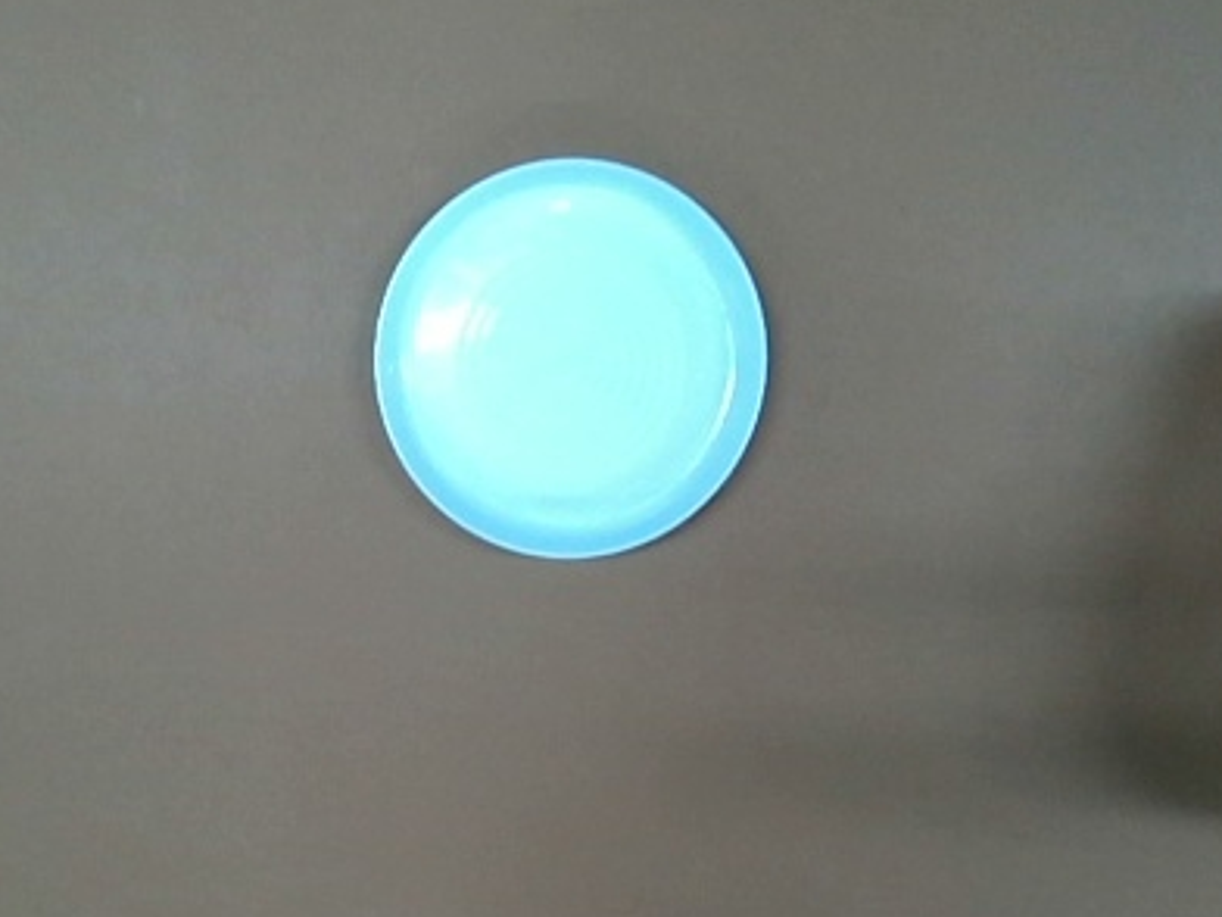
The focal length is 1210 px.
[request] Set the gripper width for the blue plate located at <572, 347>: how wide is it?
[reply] approximately 18.3 centimeters
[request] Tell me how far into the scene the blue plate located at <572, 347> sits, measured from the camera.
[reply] approximately 58.1 centimeters
